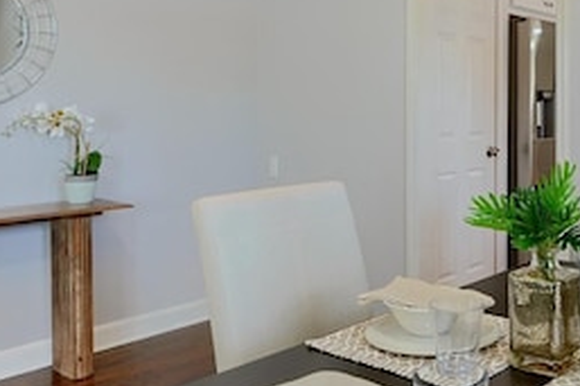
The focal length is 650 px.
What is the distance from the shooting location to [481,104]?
12.4 feet

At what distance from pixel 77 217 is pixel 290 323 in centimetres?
183

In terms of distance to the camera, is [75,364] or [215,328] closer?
[215,328]

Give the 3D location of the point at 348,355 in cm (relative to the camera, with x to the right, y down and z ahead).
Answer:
(12, 30, 126)

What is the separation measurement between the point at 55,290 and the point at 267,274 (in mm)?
2053

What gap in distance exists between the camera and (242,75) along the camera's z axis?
4.03 metres

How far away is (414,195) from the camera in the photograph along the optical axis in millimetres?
3255

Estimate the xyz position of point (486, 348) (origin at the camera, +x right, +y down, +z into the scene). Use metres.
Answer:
(0.38, 0.30, 1.24)

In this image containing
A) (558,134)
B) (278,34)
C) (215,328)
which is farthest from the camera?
(278,34)

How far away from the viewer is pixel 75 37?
11.3 feet

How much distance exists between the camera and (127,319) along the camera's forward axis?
3.77 metres

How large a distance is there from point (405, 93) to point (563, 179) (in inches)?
86.9

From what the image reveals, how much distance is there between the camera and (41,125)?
127 inches

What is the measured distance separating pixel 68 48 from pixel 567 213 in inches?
113

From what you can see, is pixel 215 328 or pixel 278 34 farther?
pixel 278 34

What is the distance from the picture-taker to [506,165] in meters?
4.03

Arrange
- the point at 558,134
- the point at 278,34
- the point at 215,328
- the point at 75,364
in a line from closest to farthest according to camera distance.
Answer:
1. the point at 215,328
2. the point at 558,134
3. the point at 75,364
4. the point at 278,34

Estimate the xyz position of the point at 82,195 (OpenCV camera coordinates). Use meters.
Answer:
(-0.87, -0.01, 3.26)

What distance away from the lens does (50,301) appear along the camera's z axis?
3508 millimetres

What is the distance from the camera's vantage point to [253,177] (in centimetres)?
415

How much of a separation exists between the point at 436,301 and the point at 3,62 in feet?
8.74

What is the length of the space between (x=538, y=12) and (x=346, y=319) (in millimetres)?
3245
